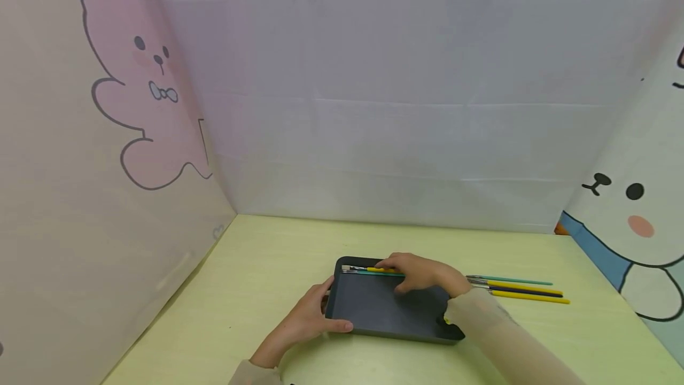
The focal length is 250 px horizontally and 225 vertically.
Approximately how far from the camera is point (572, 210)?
0.66m

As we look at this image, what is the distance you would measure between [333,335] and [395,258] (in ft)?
0.68

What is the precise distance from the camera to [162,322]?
543 millimetres

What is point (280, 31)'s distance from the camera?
1.769 feet

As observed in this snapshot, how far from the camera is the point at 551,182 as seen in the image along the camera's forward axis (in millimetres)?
627

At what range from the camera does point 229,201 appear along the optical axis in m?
0.77

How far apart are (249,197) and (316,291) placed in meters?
0.38

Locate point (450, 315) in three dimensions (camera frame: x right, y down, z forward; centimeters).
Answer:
(17.6, 22.6, 42.2)

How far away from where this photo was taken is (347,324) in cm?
46.8

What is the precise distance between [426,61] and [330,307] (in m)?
0.60

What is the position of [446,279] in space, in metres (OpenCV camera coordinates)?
(0.176, 0.166, 0.437)

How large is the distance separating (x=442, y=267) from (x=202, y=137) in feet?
2.29

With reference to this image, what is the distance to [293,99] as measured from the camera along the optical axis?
585 millimetres

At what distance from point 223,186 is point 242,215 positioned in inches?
4.51

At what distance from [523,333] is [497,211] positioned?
39.1 cm

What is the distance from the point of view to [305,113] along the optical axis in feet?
1.94

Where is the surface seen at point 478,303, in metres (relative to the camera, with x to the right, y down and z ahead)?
(0.205, 0.187, 0.386)

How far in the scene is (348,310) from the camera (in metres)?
0.53
